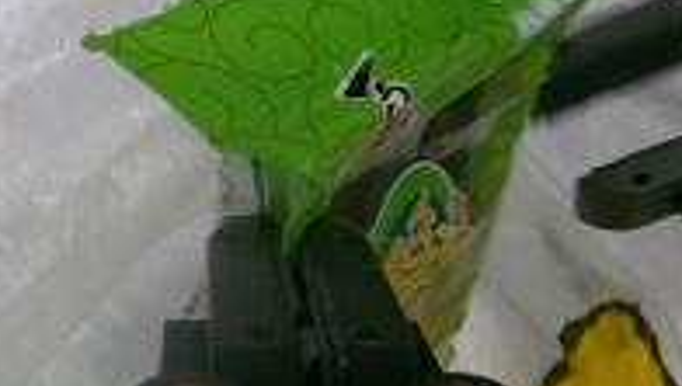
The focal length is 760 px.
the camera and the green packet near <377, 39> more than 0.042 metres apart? Yes
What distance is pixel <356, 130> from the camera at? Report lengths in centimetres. 9.3 centimetres
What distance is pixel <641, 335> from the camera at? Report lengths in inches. 10.3 inches
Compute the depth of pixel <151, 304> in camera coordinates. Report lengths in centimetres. 20.6 centimetres
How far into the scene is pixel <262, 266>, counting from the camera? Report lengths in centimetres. 9.5 centimetres
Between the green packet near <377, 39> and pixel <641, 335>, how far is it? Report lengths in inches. 7.8 inches
